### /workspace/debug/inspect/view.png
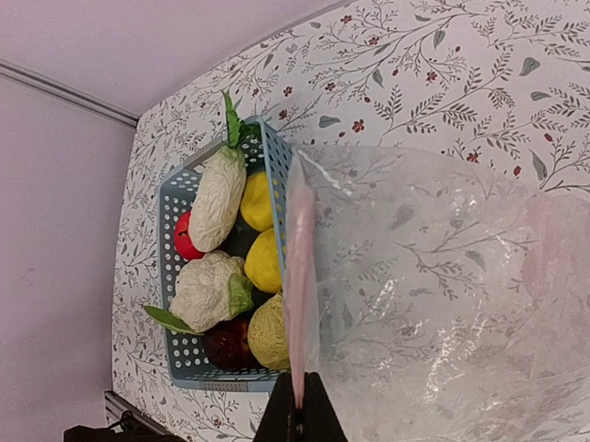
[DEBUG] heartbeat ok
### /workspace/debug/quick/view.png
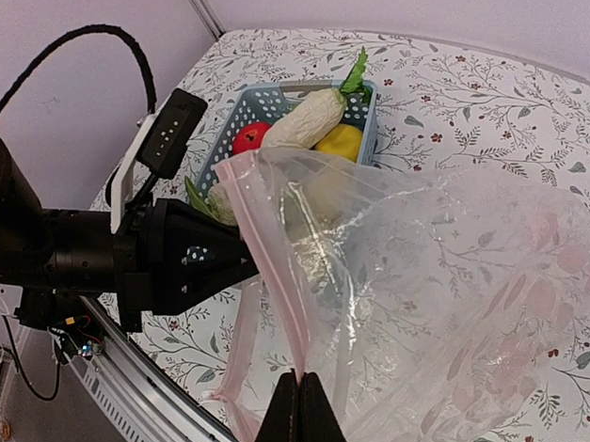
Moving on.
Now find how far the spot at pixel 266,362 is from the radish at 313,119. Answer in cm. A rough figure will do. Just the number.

29

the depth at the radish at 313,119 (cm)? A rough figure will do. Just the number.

37

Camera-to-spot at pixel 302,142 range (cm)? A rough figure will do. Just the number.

38

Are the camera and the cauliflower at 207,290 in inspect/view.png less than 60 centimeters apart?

Yes

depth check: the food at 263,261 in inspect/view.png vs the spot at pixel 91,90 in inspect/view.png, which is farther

spot at pixel 91,90 in inspect/view.png

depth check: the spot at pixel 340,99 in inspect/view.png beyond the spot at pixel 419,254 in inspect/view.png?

Yes

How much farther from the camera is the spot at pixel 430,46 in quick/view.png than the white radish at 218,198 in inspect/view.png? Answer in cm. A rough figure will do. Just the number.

15

